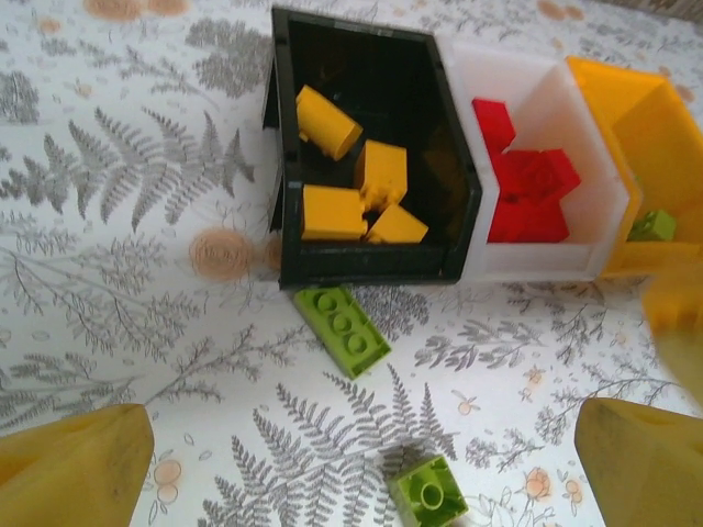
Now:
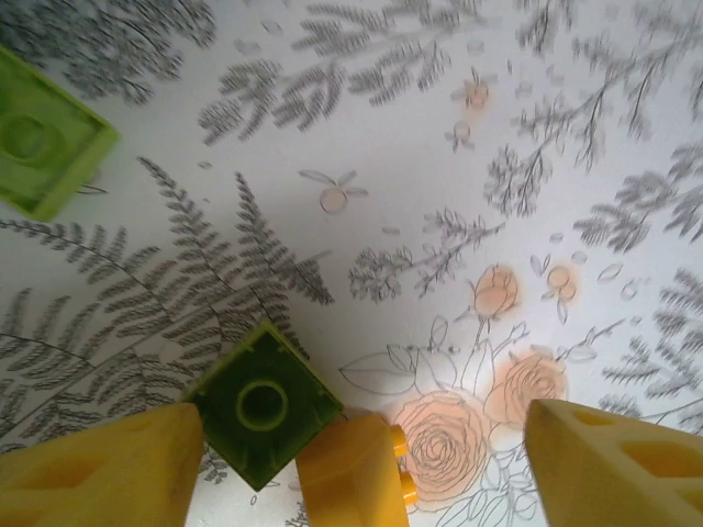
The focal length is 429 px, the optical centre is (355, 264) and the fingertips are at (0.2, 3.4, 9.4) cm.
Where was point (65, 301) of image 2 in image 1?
[341, 418]
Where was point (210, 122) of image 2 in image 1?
[419, 357]
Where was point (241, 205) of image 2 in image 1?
[424, 398]
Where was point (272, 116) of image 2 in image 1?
[444, 361]
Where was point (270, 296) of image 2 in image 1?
[428, 447]
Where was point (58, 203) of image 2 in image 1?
[356, 375]
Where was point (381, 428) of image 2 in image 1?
out of view
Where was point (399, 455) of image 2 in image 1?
out of view
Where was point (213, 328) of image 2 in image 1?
[400, 454]
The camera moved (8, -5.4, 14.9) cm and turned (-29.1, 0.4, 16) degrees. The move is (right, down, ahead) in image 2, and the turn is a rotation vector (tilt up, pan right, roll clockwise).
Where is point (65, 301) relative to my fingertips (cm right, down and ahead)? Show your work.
Match in image 1: (341, 418)
Lens distortion: small
With the camera's turn undone = (341, 418) rotated by (29.1, -0.4, -16) degrees = (350, 195)
Disparity in x = 350 − 65 = 285 px
Pixels from centre = 350 − 355 = -5 px
Depth = (focal length × move right − pixels from centre × move ahead) ÷ disparity = (429 × 8 − (-5) × 14.9) ÷ 285 = (3432 − (-74.5)) ÷ 285 = 3506.5 ÷ 285 = 12.3 cm
Right of the camera = (x − centre x) × depth ÷ focal length = (65 − 355) × 12.3 ÷ 429 = -8.3 cm
Down from the camera = (y − centre y) × depth ÷ focal length = (301 − 264) × 12.3 ÷ 429 = 1.1 cm
From the fingertips = (right, down, depth) − fingertips = (-8.3, 1.1, 12.3) − (0.2, 3.4, 9.4) = (-8.5, -2.3, 2.9) cm
Would closing now pinch that exact spot? no
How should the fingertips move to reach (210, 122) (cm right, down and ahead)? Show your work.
Match in image 1: (419, 357)
Lens distortion: small
With the camera's turn undone = (419, 357) rotated by (29.1, -0.4, -16) degrees = (410, 115)
Disparity in x = 410 − 210 = 200 px
Pixels from centre = 410 − 355 = 55 px
Depth = (focal length × move right − pixels from centre × move ahead) ÷ disparity = (429 × 8 − 55 × 14.9) ÷ 200 = (3432 − 819.5) ÷ 200 = 2612.5 ÷ 200 = 13.1 cm
Right of the camera = (x − centre x) × depth ÷ focal length = (210 − 355) × 13.1 ÷ 429 = -4.4 cm
Down from the camera = (y − centre y) × depth ÷ focal length = (122 − 264) × 13.1 ÷ 429 = -4.3 cm
From the fingertips = (right, down, depth) − fingertips = (-4.4, -4.3, 13.1) − (0.2, 3.4, 9.4) = (-4.6, -7.7, 3.7) cm
Would closing now pinch that exact spot? no
